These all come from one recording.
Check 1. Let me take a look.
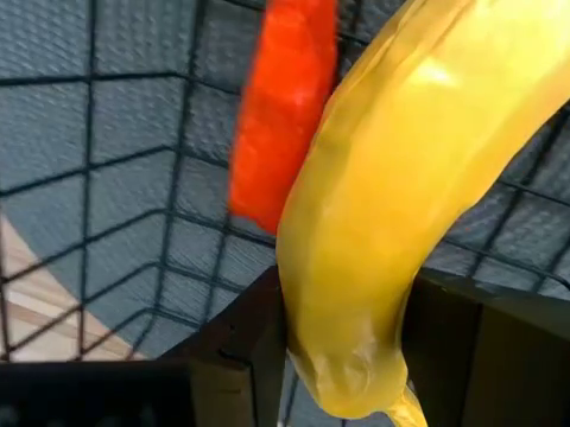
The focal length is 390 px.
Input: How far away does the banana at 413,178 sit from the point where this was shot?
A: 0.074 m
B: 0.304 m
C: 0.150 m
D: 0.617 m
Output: A
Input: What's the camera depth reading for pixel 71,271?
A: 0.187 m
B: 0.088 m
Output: A
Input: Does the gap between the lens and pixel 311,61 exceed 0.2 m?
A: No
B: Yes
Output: A
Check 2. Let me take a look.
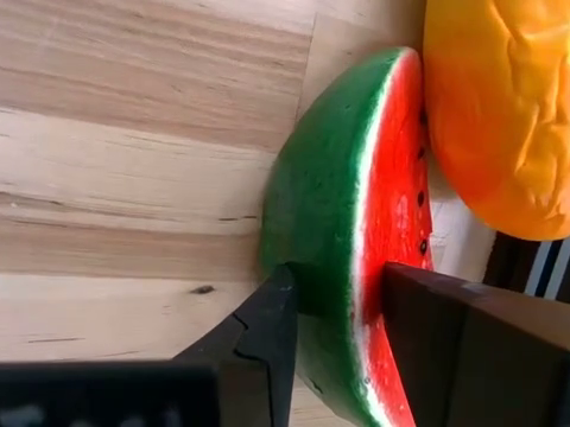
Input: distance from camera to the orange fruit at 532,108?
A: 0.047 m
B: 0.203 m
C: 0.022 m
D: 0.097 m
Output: D
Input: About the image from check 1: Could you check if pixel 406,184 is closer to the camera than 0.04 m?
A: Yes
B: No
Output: B
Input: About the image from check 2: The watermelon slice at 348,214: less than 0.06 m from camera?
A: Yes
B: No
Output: B
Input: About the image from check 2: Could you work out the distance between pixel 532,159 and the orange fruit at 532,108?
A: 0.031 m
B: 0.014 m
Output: B
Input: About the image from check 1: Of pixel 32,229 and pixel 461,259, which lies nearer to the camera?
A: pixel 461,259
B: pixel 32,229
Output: A
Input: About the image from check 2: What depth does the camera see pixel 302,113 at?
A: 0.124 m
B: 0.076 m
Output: A
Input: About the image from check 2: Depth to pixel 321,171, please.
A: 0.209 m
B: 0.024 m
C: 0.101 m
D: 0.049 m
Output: C
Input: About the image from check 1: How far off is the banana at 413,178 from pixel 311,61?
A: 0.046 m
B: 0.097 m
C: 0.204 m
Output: A
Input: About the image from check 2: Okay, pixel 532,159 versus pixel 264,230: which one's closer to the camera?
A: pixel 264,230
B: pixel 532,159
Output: B
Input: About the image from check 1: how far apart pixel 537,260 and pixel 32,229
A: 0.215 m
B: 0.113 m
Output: A
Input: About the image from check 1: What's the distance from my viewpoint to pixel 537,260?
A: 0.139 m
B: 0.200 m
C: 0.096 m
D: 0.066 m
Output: A
